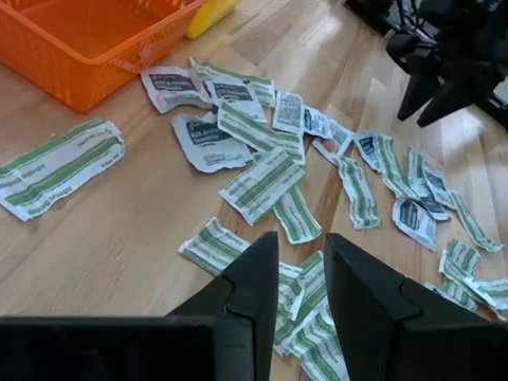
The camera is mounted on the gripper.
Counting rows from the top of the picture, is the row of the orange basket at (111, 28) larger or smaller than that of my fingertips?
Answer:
Smaller
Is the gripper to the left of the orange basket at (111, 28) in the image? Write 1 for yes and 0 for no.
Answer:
0
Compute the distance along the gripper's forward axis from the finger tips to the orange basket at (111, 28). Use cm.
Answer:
About 21.7 cm
